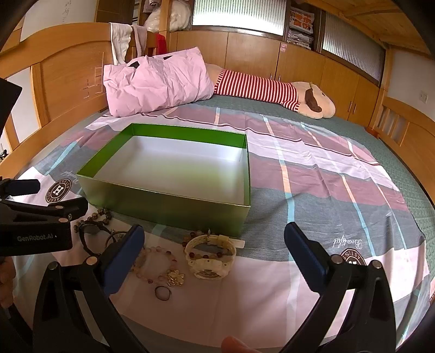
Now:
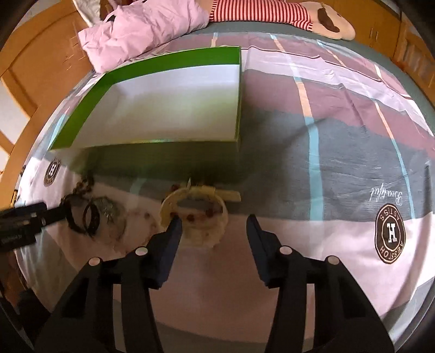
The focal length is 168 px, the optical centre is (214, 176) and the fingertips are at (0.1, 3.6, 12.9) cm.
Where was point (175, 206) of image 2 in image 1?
[193, 248]
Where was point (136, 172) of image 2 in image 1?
[156, 218]
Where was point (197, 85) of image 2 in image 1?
[206, 157]
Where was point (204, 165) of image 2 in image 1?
[216, 221]
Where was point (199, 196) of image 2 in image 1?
[214, 242]
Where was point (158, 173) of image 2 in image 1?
[176, 222]
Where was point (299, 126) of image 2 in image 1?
[281, 199]
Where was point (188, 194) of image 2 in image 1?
[206, 240]
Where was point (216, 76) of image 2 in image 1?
[222, 154]
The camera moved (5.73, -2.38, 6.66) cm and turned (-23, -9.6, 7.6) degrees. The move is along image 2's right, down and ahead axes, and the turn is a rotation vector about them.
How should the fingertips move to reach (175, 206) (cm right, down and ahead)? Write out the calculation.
Match in image 1: (193, 248)
Lens distortion: small
Corrected for the turn = (193, 248) rotated by (23, 9.6, -7.6) degrees = (227, 177)
Disparity in x = 227 - 175 = 52 px
Pixels from centre = 227 - 214 = 13 px
Depth = (focal length * move right - pixels from centre * move ahead) / disparity = (168 * 5.73 - 13 * 6.66) / 52 = (962.64 - 86.58) / 52 = 876.06 / 52 = 16.8 cm
Right of the camera ~ -4.1 cm
Down from the camera ~ 3.0 cm
From the fingertips = (right, down, depth) - fingertips = (-4.1, 3.0, 16.8) - (0.1, 3.6, 12.9) = (-4.2, -0.6, 3.9) cm
Between the fingers? no
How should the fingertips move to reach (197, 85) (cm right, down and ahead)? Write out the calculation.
Match in image 1: (206, 157)
Lens distortion: large, but it has little effect on this depth
Corrected for the turn = (206, 157) rotated by (23, 9.6, -7.6) degrees = (228, 80)
Disparity in x = 228 - 197 = 31 px
Pixels from centre = 228 - 214 = 14 px
Depth = (focal length * move right - pixels from centre * move ahead) / disparity = (168 * 5.73 - 14 * 6.66) / 31 = (962.64 - 93.24) / 31 = 869.4 / 31 = 28.0 cm
Right of the camera ~ -3.3 cm
Down from the camera ~ -17.1 cm
From the fingertips = (right, down, depth) - fingertips = (-3.3, -17.1, 28.0) - (0.1, 3.6, 12.9) = (-3.4, -20.7, 15.1) cm
Between the fingers? no
